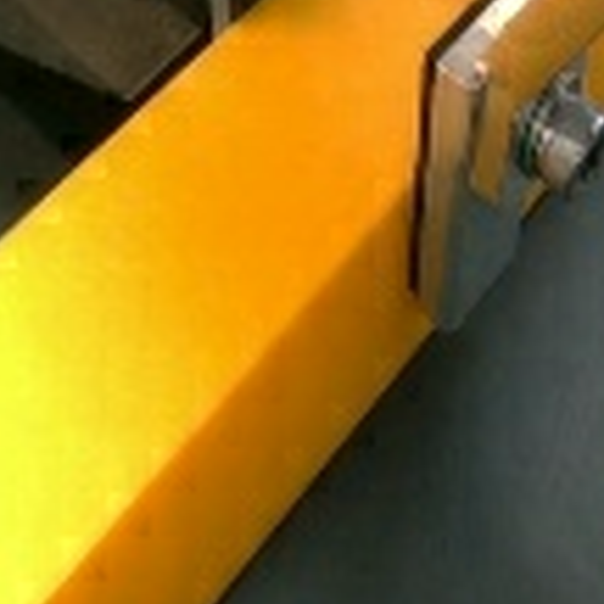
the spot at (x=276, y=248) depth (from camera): 11.9 centimetres
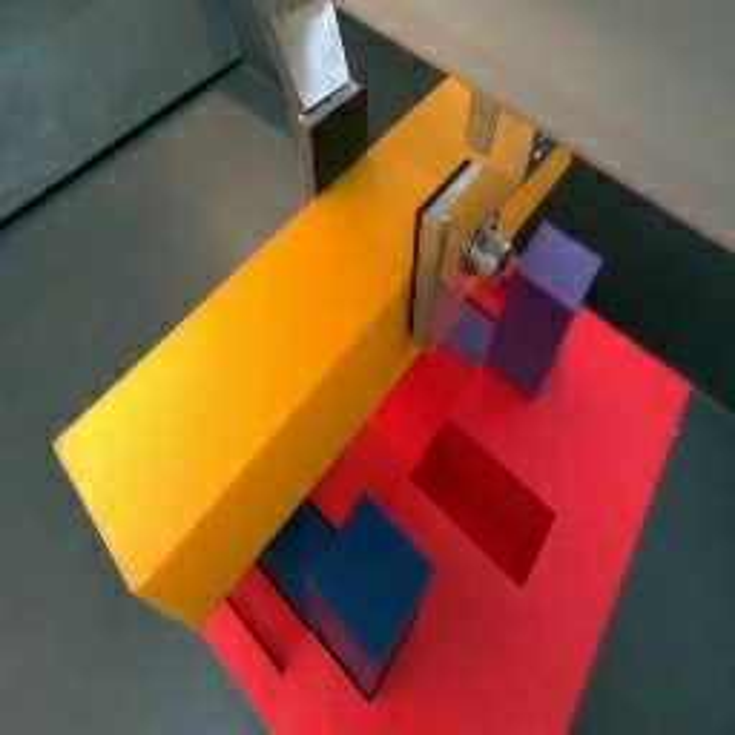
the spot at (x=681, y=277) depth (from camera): 27.4 centimetres
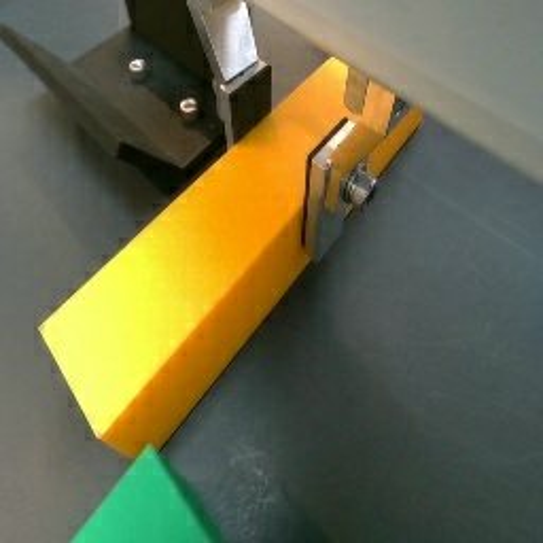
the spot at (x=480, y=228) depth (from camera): 16.3 centimetres
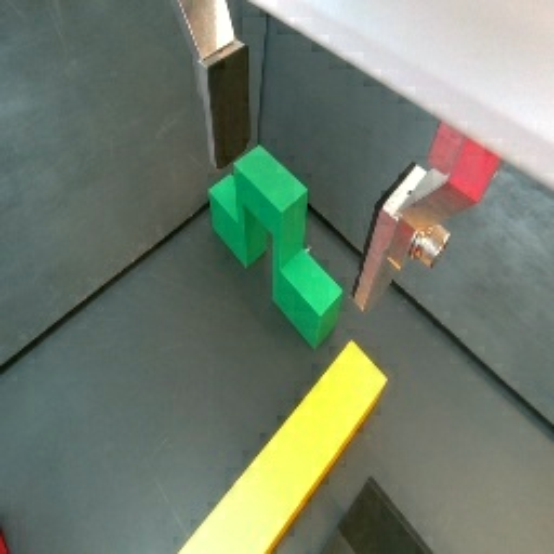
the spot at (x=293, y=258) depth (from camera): 31.3 centimetres
